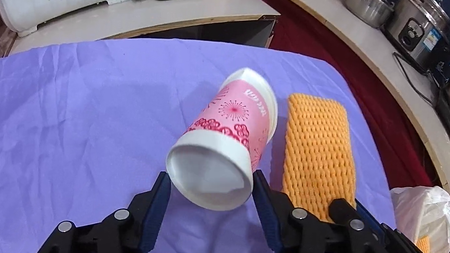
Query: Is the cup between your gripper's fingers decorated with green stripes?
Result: No, pink with floral patterns.
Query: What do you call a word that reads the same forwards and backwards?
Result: A word that reads the same both ways is called a palindrome.
Query: What distance is there between the pink paper cup at (x=225, y=145) and the purple cloth at (x=61, y=122)? [metres]
Result: approx. 0.190 m
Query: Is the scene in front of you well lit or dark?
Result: It's well lit.
Query: What's the pink paper cup at (x=225, y=145)'s width? [metres]
Result: approx. 0.043 m
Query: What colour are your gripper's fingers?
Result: My gripper's fingers are black and dark blue.
